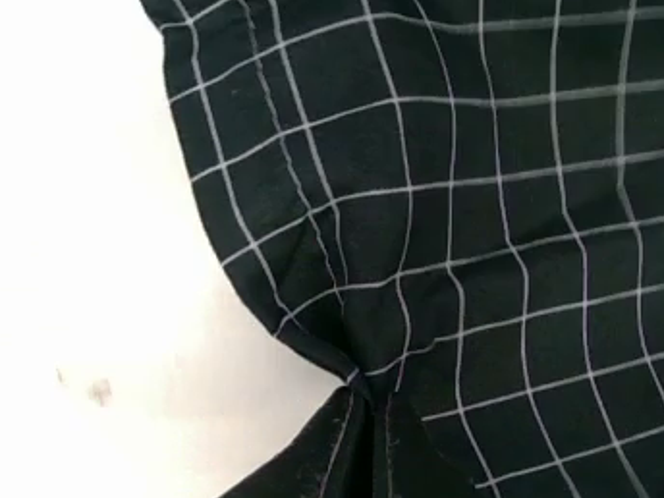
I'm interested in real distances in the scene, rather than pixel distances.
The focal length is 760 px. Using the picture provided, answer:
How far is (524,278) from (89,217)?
0.370ft

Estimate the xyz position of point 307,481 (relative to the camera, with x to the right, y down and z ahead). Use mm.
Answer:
(-3, 29, 93)

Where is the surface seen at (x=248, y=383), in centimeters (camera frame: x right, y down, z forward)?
(-2.3, 3.8, 21.1)

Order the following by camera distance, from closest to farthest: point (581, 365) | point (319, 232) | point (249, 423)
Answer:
point (319, 232) < point (581, 365) < point (249, 423)

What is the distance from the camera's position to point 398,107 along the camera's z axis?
6.31 inches

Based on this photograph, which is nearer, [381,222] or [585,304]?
[381,222]

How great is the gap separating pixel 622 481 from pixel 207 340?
115 mm

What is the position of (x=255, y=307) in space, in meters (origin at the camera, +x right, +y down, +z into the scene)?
(-0.016, 0.013, 0.165)

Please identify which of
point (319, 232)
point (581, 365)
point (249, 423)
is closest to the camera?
point (319, 232)

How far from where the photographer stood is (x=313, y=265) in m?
0.16

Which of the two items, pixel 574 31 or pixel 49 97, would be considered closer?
pixel 574 31

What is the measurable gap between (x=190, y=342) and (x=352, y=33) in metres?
0.10

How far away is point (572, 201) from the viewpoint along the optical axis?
0.18 meters

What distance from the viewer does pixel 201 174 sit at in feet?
0.55

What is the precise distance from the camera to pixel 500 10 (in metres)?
0.17

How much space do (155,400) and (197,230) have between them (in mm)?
50

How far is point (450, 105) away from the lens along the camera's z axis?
167 millimetres

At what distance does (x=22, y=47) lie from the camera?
0.629 feet

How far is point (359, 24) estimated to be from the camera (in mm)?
159

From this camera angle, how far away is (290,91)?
160 mm

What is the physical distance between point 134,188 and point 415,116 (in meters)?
0.08

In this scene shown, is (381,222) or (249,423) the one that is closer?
(381,222)

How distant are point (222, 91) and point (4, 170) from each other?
7.1 centimetres
